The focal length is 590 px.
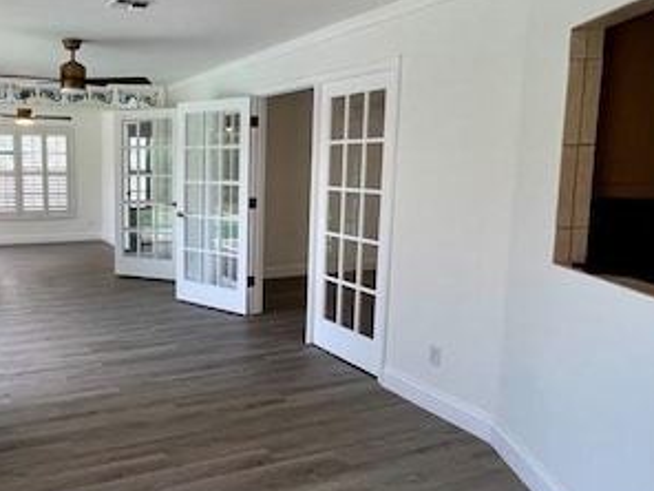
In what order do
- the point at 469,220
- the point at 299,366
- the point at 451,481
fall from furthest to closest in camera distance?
the point at 299,366 → the point at 469,220 → the point at 451,481

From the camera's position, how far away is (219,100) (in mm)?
5425

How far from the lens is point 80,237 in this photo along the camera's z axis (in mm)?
9507

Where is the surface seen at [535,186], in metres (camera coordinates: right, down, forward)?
(0.87, -0.27, 2.90)

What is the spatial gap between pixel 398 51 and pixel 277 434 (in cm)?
238

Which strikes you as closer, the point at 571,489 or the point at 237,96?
the point at 571,489

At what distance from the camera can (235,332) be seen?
4890 mm

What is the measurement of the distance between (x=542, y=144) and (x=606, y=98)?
0.28 metres

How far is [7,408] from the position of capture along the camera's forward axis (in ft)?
10.1

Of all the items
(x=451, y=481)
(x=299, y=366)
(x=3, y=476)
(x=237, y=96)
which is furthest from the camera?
(x=237, y=96)

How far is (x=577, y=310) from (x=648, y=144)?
2.53ft

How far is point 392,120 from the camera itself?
12.5 feet

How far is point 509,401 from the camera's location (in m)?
3.17

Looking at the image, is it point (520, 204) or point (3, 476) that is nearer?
point (3, 476)

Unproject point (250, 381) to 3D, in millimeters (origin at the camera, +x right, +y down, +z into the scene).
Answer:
(-531, 887, 3846)

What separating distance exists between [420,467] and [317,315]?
187cm

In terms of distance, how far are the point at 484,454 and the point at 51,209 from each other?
8.21 m

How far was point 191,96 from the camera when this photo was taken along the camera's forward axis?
6.57 m

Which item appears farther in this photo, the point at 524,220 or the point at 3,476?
the point at 524,220

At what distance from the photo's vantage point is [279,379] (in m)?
3.93

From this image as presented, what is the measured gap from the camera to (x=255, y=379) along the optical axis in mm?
3892

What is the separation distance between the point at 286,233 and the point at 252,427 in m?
4.07

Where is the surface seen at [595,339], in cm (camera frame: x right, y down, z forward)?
(95, 35, 250)
